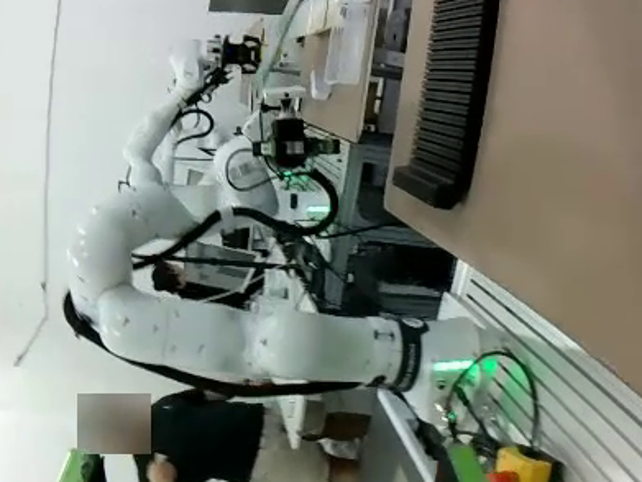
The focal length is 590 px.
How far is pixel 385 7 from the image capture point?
1.82 meters

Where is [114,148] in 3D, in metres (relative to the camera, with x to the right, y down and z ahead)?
(-1.742, -0.814, 4.789)

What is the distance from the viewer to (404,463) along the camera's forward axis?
1110mm

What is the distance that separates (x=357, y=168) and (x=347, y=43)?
46.1cm

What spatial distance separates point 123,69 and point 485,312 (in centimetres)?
433.8

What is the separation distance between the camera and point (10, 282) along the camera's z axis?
492.4 centimetres

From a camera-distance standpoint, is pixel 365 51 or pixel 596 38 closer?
pixel 596 38

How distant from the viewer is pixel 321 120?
2371 millimetres

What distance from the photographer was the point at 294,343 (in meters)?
0.91

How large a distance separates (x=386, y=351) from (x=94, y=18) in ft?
14.47

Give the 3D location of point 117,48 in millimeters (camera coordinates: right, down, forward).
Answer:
(-1636, -1623, 4513)

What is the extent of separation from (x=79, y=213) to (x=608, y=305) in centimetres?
499.7

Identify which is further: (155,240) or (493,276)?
(155,240)

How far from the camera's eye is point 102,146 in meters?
4.75

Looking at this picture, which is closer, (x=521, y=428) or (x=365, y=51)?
(x=521, y=428)

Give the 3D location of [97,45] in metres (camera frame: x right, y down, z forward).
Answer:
(-1.793, -1.653, 4.460)

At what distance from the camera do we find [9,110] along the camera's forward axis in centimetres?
443.0

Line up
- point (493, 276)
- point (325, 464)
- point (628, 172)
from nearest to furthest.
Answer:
point (628, 172)
point (493, 276)
point (325, 464)

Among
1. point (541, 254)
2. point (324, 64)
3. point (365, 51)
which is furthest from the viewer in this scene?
point (324, 64)

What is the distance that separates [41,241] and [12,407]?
68.22 inches

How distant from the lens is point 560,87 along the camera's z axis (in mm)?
609

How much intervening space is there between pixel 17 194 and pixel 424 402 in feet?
15.44

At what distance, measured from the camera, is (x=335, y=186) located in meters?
2.09
